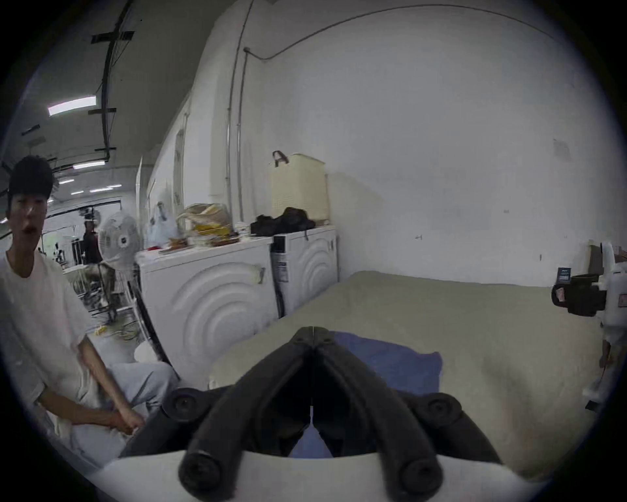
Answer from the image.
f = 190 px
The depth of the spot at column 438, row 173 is 97 centimeters.
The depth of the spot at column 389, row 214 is 123 centimeters.
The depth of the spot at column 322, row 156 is 145 centimeters.
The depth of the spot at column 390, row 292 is 94 centimeters.
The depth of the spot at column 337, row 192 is 144 centimeters.
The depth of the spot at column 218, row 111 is 129 centimeters.
